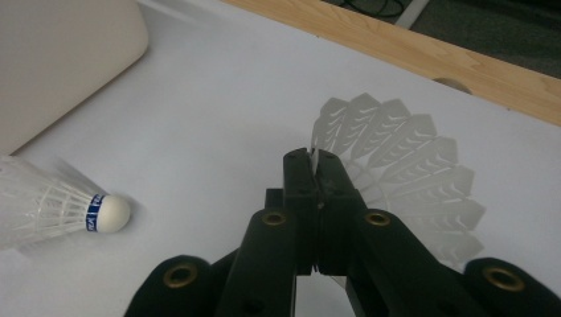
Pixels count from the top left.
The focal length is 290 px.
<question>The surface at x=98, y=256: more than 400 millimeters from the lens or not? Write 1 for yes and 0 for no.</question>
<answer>0</answer>
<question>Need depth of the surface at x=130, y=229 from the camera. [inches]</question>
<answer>8.2 inches</answer>
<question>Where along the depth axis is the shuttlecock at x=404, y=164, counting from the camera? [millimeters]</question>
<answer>164 millimeters</answer>
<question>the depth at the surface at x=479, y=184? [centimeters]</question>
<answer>22.7 centimeters</answer>
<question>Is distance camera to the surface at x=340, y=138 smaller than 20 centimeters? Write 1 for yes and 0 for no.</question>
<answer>1</answer>
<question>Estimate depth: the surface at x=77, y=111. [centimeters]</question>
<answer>26.5 centimeters</answer>
